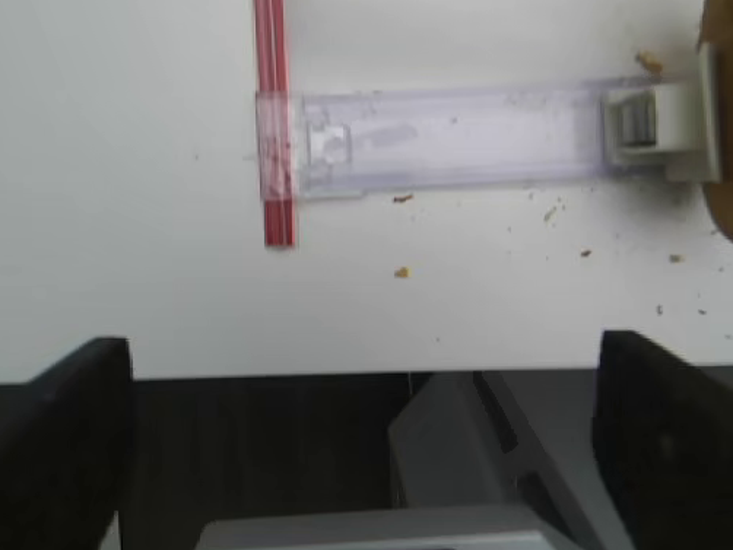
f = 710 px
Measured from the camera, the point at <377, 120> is 25.1 centimetres away.
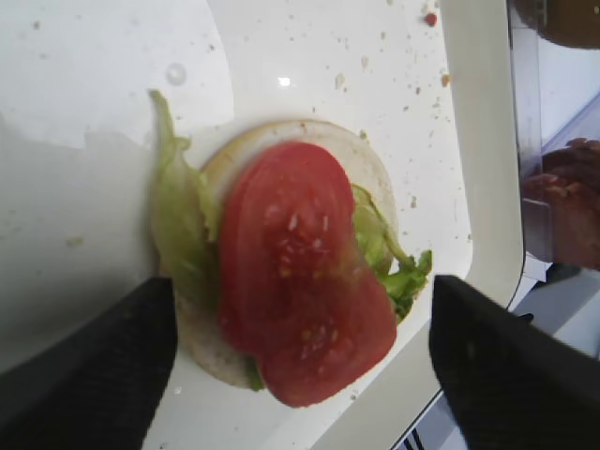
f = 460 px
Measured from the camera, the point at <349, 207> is 14.7 centimetres away.
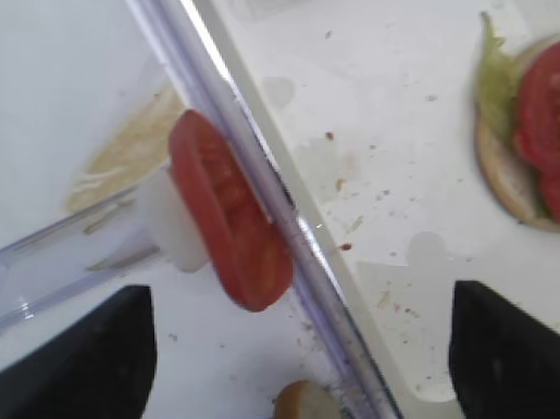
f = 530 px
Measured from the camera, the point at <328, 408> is 25.0 centimetres away.
